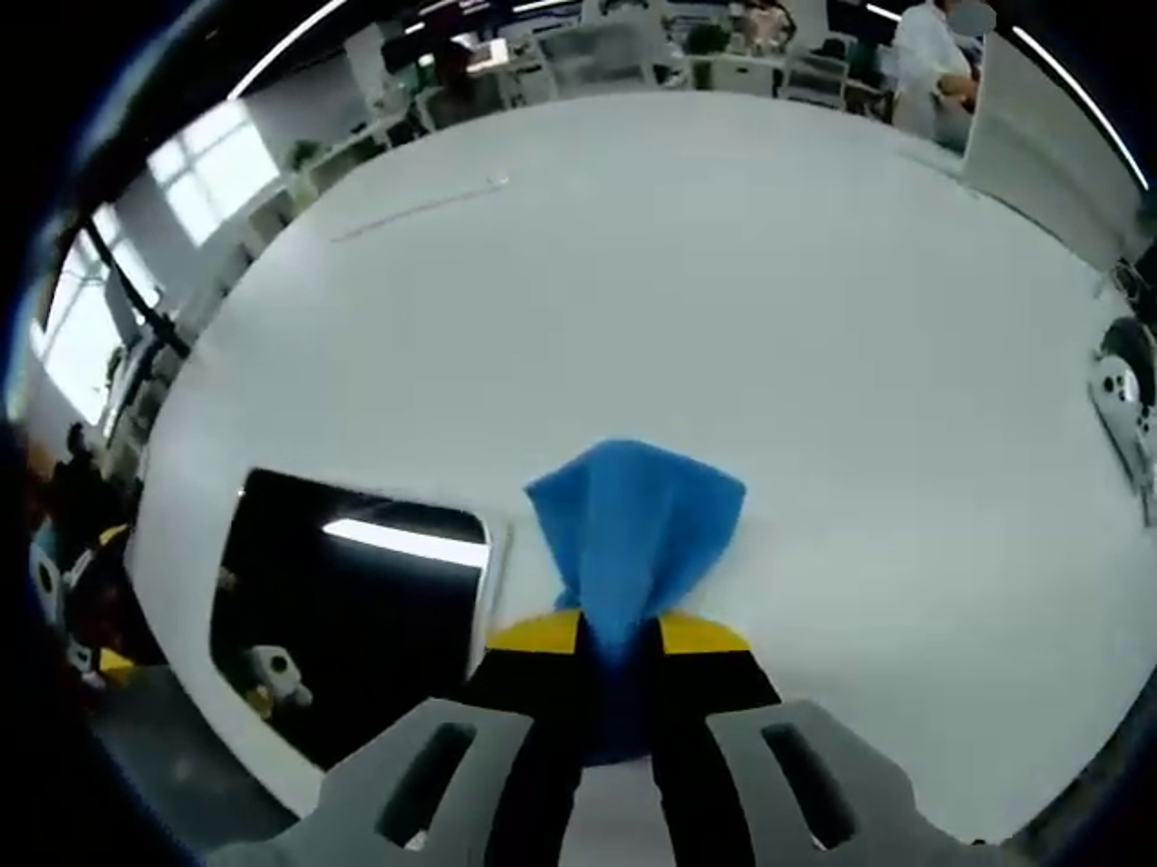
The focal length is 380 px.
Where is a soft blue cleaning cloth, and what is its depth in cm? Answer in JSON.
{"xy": [637, 515], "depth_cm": 10.6}
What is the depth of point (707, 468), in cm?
11.7
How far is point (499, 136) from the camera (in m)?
0.50
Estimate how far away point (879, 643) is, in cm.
10.7
